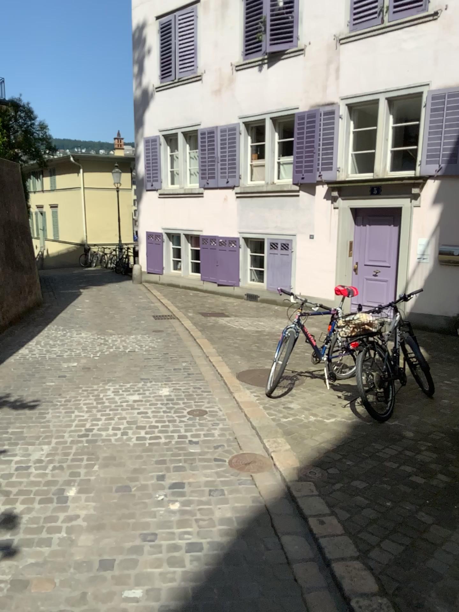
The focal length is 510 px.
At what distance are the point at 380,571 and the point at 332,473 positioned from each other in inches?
37.5

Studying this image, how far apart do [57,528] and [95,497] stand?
13.2 inches

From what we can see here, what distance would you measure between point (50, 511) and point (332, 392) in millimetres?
2945

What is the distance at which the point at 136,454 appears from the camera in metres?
3.48

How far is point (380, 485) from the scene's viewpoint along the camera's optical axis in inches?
121

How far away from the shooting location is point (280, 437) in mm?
3801

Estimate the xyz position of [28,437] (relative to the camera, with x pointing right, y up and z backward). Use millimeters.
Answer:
(-1495, -988, -3750)

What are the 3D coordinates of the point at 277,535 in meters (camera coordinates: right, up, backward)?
(0.24, -1.18, -2.59)

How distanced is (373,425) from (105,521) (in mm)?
2300

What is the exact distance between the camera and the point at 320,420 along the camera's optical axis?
4.14 metres

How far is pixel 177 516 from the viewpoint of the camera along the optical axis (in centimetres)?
273

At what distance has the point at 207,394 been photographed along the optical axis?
4789 millimetres

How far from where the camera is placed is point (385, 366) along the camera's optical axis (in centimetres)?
447

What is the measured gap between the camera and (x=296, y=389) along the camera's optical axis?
4961mm

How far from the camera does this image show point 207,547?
2471mm

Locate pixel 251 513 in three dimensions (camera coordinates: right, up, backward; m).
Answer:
(0.11, -1.15, -2.78)

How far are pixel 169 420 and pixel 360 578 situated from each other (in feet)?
7.19
